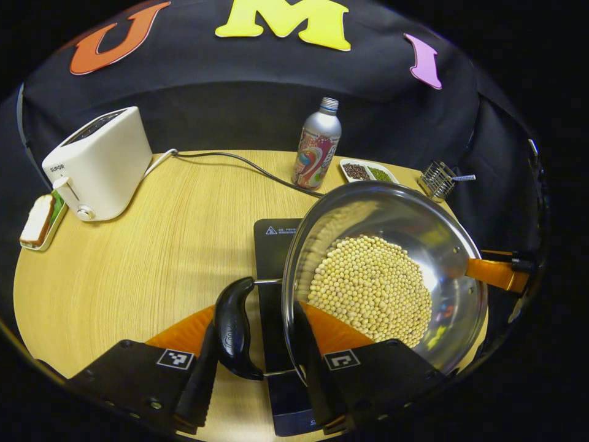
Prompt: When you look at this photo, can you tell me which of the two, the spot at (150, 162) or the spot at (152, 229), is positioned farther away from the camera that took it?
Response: spot at (150, 162)

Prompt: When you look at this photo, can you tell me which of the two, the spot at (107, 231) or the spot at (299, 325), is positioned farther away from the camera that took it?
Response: spot at (107, 231)

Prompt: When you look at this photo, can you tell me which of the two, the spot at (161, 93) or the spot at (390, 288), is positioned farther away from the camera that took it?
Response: spot at (161, 93)

